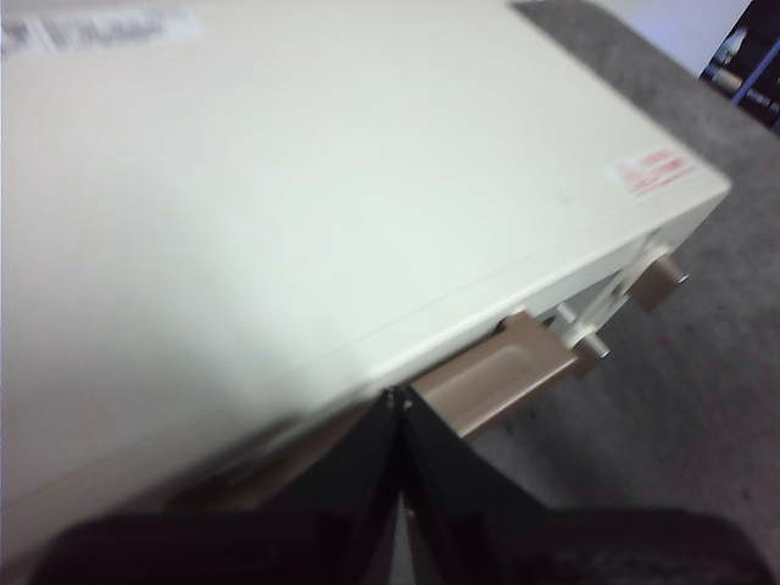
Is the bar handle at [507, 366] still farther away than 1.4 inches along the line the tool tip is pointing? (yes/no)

Yes.

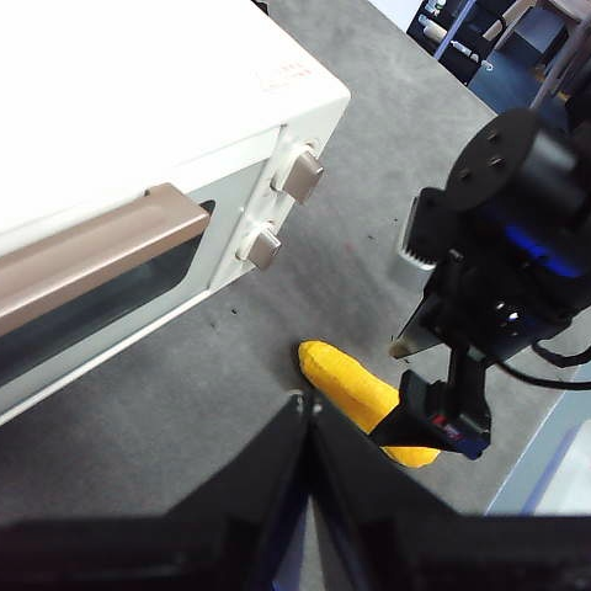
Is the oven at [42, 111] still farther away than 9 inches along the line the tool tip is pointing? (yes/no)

No.

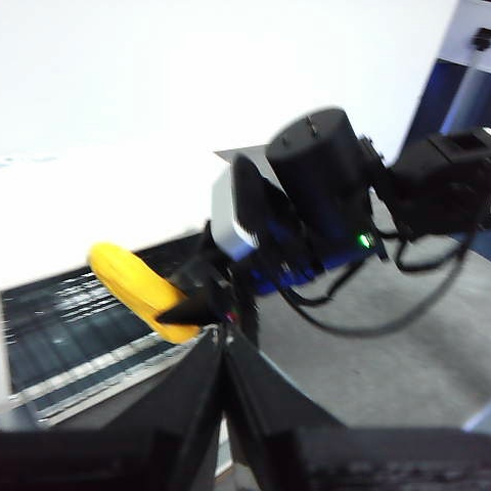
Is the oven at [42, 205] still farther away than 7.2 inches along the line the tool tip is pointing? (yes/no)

Yes.

